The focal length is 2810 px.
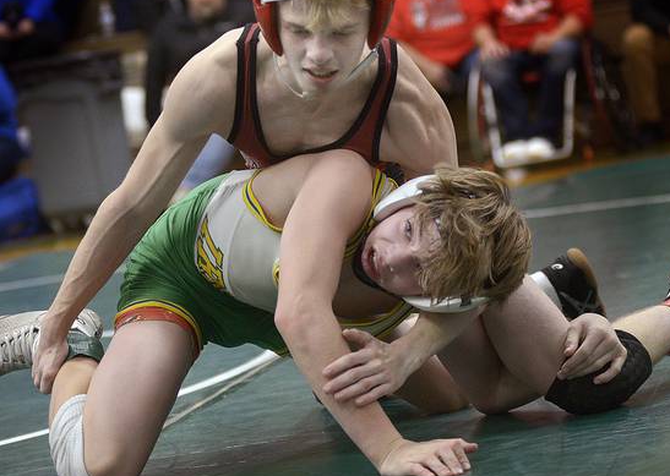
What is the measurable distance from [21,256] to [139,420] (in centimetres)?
969

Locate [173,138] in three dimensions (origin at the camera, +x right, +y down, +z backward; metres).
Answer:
(-0.31, -0.19, -5.45)

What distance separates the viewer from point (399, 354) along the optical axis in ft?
16.8

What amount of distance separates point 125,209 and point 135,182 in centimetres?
7

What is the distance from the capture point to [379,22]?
507 cm

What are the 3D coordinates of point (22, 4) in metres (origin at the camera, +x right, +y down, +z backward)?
(-2.08, -1.56, -18.70)

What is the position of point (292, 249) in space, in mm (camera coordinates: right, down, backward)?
(-78, 20, -5103)

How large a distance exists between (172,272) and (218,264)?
0.28m

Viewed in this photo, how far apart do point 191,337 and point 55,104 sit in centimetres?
1192

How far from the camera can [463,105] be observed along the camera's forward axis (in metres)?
17.3

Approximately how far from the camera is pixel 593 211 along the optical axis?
11.7 m

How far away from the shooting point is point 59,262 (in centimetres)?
1372

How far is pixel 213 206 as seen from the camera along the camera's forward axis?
590 cm

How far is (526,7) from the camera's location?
53.0 feet

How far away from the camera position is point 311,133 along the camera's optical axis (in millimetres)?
5611

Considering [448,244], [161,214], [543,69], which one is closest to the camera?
[448,244]

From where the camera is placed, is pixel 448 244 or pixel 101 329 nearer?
pixel 448 244

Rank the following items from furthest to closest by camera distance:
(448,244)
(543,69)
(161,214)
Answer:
(543,69), (161,214), (448,244)

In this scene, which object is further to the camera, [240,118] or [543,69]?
[543,69]

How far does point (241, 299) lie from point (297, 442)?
33 centimetres

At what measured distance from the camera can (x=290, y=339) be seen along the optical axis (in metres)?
5.02

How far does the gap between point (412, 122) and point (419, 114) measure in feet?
0.12

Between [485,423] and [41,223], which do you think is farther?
[41,223]
